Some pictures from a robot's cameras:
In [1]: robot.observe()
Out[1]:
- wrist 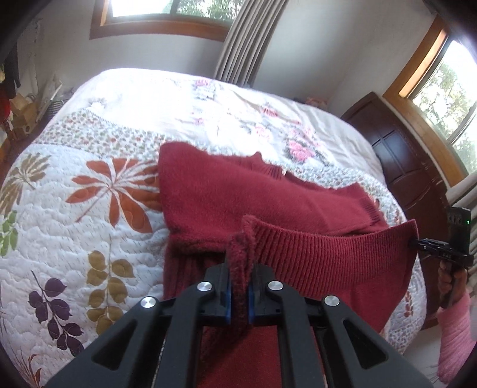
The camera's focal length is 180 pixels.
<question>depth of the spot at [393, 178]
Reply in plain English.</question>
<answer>Roughly 890 millimetres.</answer>
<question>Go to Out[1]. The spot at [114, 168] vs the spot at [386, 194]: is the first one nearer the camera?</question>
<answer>Yes</answer>
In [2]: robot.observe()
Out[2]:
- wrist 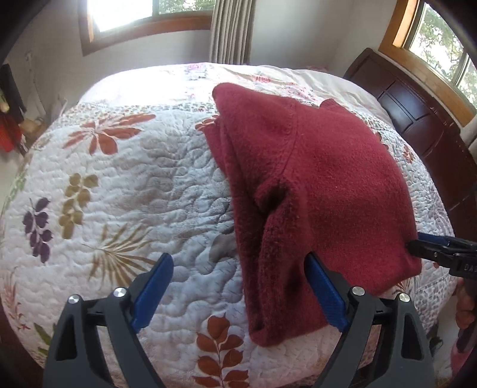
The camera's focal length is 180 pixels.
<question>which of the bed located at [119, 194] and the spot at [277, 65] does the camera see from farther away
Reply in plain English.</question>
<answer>The farther one is the spot at [277, 65].</answer>
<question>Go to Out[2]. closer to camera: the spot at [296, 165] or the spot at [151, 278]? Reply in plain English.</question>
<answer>The spot at [151, 278], by the look of it.</answer>
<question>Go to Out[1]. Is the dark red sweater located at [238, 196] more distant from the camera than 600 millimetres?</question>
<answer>No</answer>
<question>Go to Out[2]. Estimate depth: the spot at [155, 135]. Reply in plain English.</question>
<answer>Roughly 243 millimetres from the viewpoint.</answer>
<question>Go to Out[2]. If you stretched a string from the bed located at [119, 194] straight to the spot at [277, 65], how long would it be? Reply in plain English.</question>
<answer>1932 millimetres or so.</answer>
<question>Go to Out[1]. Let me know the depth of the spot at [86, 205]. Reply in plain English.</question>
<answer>163 millimetres, roughly.</answer>
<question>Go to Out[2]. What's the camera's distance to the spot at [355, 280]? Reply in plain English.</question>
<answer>Around 119 millimetres.</answer>
